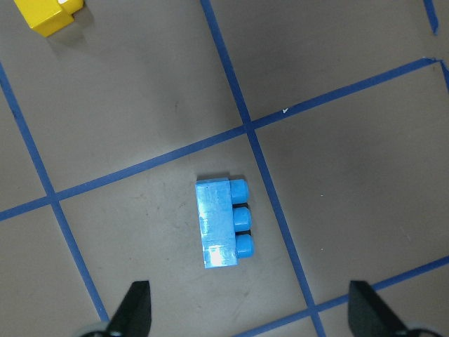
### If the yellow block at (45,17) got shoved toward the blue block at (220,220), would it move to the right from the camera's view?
Yes

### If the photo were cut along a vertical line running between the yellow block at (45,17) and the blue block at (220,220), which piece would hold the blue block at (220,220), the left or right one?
Right

